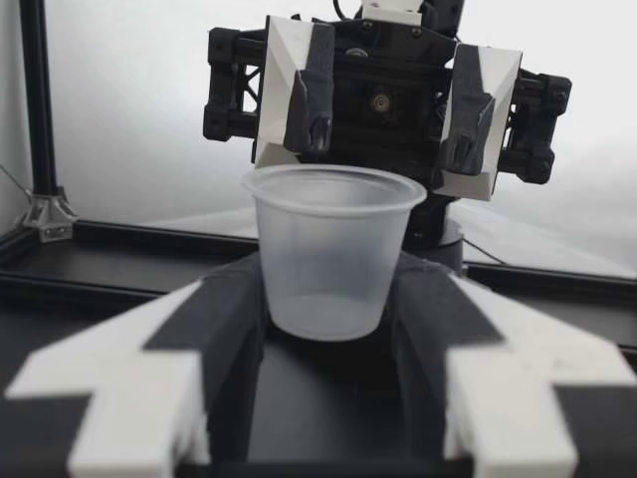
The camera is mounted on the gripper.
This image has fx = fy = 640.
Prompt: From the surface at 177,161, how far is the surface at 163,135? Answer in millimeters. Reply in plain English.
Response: Straight-line distance, the surface at 177,161 to the surface at 163,135: 38 millimeters.

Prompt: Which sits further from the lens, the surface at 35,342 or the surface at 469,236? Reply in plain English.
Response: Comparing the surface at 35,342 and the surface at 469,236, the more distant object is the surface at 469,236.

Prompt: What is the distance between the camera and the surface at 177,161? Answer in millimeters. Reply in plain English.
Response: The surface at 177,161 sits 841 millimeters from the camera.

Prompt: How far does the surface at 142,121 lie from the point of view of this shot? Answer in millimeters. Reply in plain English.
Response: In camera coordinates, the surface at 142,121 has a depth of 815 millimeters.

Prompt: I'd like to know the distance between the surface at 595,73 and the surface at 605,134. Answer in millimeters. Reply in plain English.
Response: The direct distance between the surface at 595,73 and the surface at 605,134 works out to 82 millimeters.

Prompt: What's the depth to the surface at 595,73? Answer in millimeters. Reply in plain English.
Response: The depth of the surface at 595,73 is 813 millimeters.

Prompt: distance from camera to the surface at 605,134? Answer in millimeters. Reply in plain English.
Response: Measured from the camera, the surface at 605,134 is 836 millimeters away.

